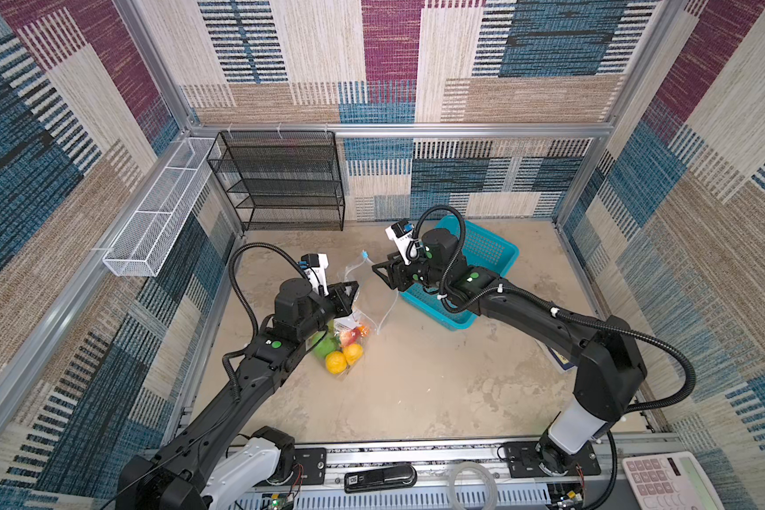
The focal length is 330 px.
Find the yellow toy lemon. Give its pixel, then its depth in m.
(354, 352), 0.877 m
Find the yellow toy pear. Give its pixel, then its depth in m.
(336, 360), 0.853 m
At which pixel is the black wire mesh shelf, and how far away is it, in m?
(279, 180), 1.124 m
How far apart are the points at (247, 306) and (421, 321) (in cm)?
50.1
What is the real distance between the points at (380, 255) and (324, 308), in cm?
48.6
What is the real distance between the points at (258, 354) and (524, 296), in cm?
45.1
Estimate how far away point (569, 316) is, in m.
0.504
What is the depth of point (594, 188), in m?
1.067
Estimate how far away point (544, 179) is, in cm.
113.7
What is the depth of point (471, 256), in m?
1.120
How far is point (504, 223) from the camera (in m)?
1.233
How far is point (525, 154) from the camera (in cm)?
105.9
